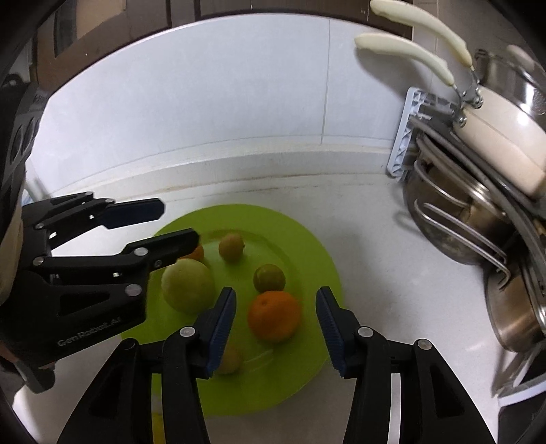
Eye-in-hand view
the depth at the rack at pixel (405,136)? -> 9.7 in
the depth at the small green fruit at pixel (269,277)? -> 7.0 in
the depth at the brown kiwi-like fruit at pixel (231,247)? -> 7.9 in
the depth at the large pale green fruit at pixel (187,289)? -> 6.1 in
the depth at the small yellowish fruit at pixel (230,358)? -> 5.4 in
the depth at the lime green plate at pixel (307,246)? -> 8.3 in
